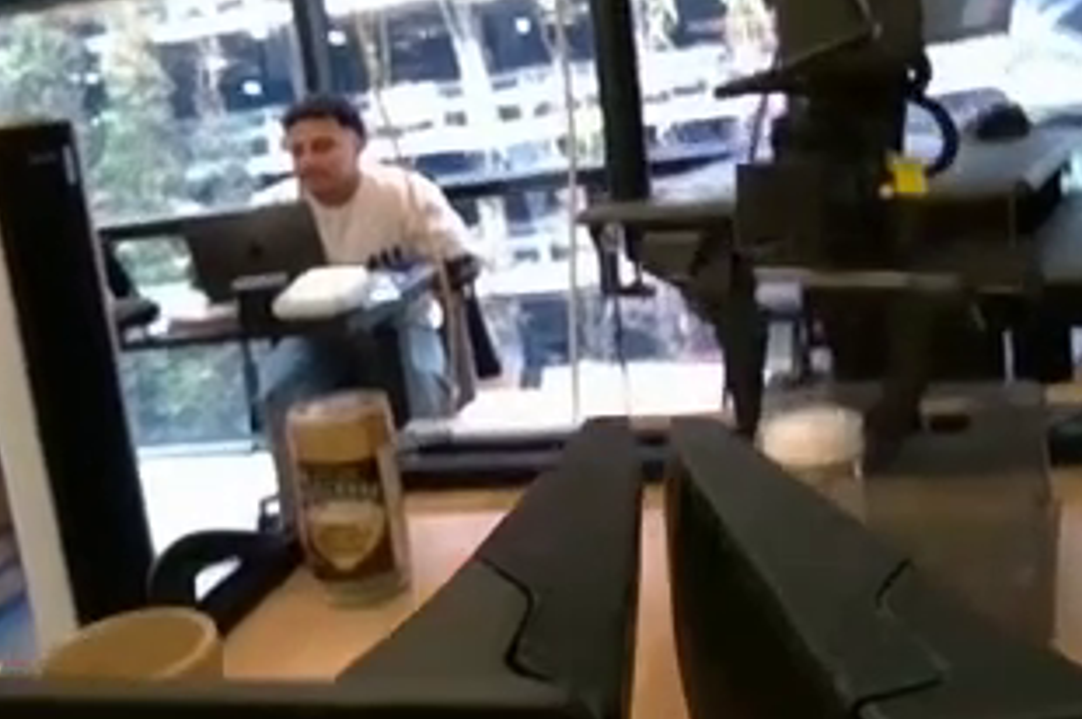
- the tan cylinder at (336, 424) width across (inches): 2.3
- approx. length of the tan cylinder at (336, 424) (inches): 4.7
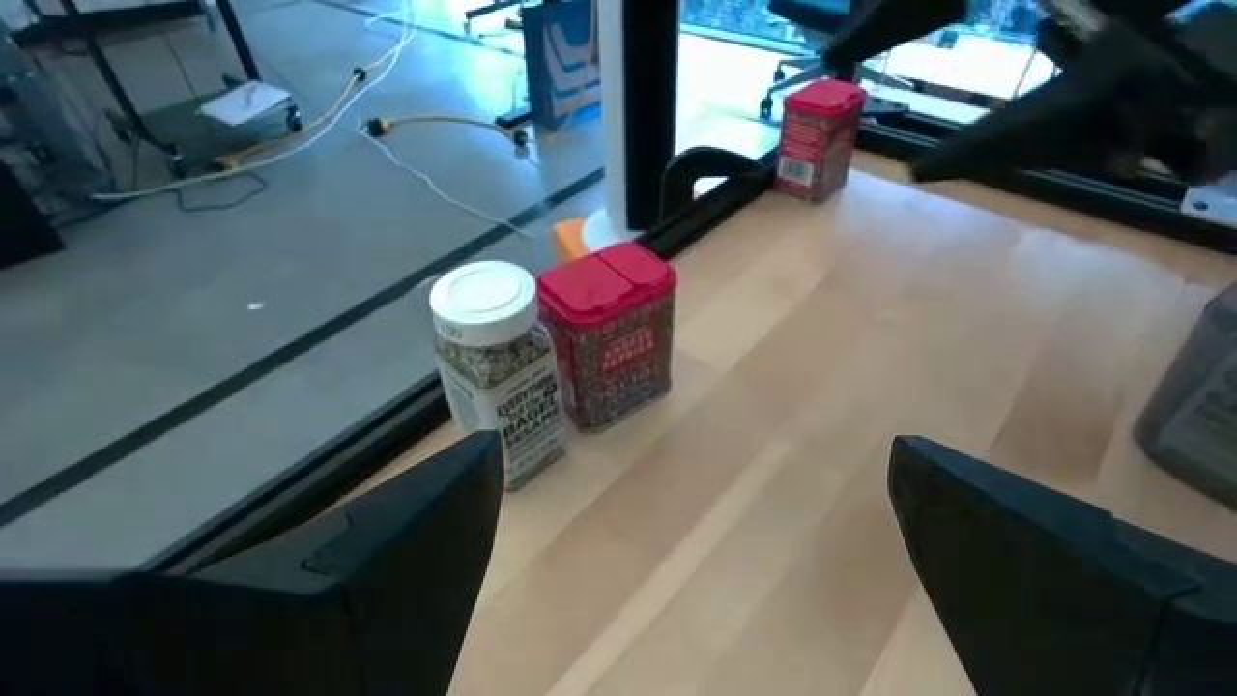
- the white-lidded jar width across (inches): 2.0
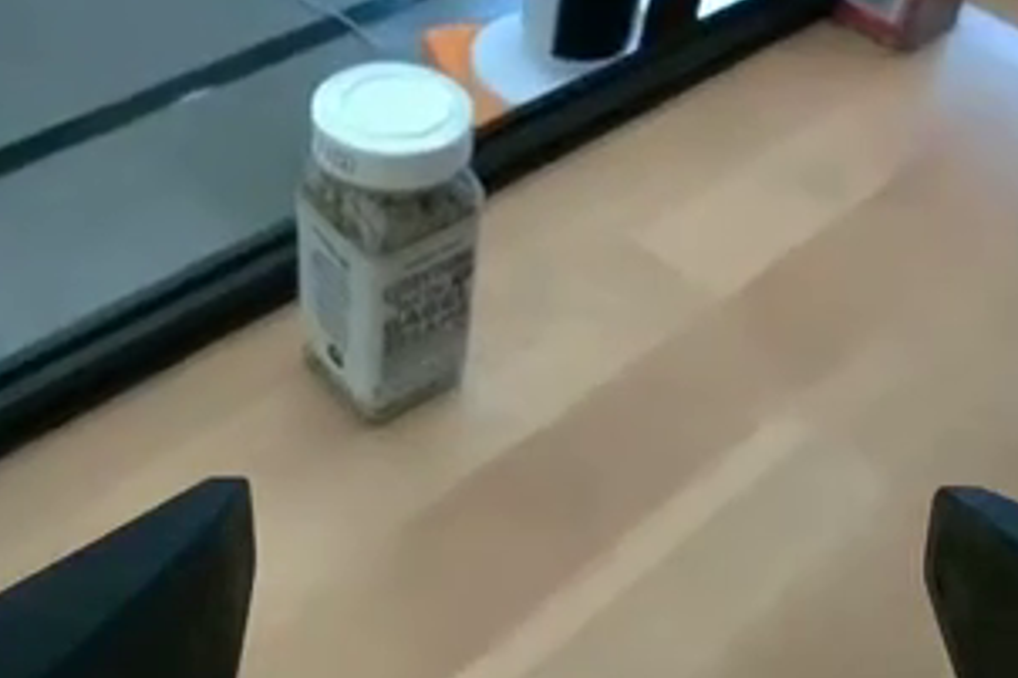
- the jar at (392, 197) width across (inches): 2.1
